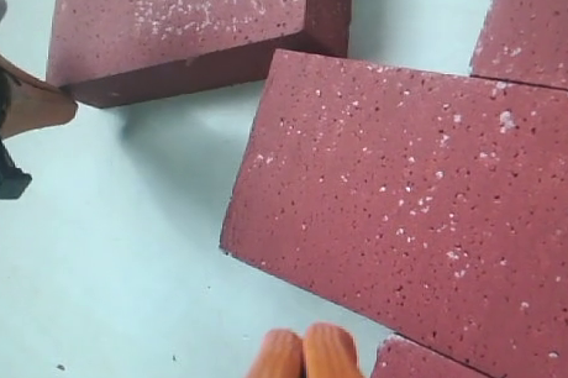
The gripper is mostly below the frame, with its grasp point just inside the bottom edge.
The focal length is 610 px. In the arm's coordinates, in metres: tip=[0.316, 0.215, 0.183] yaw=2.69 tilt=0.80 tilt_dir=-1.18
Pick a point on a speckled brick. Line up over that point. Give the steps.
Speckled brick: pixel (516, 225)
Spot straight below the gripper: (529, 340)
Error right in the image: about -0.003 m
Error up in the image: about 0.045 m
Image right, in the arm's axes = (cos(yaw), sin(yaw)) = (cos(2.69), sin(2.69)) = (-0.900, 0.436)
Image up, in the arm's axes = (-sin(yaw), cos(yaw)) = (-0.436, -0.900)
Move = error right * image right + error up * image up = -0.003 * (-0.900, 0.436) + 0.045 * (-0.436, -0.900) = (-0.017, -0.042) m
New position = tip + move = (0.316, 0.215) + (-0.017, -0.042) = (0.299, 0.173) m
Distance to move = sqrt((-0.017)^2 + (-0.042)^2) = 0.045 m
Lined up before the move (within 0.02 m)? 0.045 >= 0.02, so no
